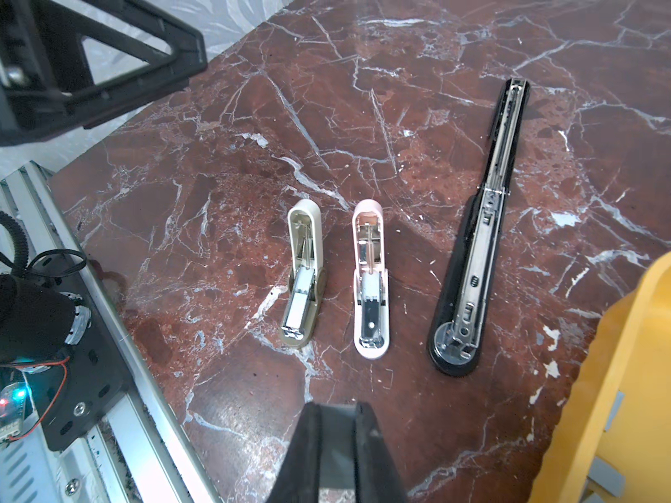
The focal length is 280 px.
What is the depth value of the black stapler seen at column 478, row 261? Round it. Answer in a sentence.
From where the picture was taken, the black stapler seen at column 478, row 261 is about 21 cm away.

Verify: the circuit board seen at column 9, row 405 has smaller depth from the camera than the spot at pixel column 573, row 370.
no

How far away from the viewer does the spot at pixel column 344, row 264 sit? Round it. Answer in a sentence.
In camera coordinates, the spot at pixel column 344, row 264 has a depth of 26 cm.

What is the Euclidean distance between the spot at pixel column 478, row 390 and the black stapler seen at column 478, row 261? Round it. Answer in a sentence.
Between the spot at pixel column 478, row 390 and the black stapler seen at column 478, row 261, the distance is 9 cm.

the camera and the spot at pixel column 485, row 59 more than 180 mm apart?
yes

